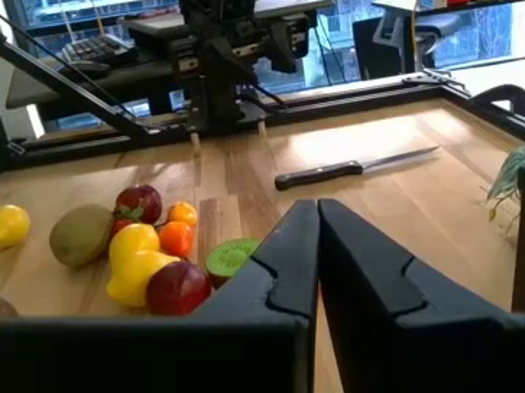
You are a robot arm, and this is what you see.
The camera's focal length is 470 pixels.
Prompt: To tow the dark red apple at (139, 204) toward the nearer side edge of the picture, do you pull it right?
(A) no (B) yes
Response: A

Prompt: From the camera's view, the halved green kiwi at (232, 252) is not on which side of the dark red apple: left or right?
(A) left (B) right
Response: A

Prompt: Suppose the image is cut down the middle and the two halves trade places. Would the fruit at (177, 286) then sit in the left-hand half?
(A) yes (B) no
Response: B

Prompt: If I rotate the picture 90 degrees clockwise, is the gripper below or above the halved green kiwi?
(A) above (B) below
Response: B

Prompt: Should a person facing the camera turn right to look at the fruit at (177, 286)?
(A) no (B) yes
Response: B

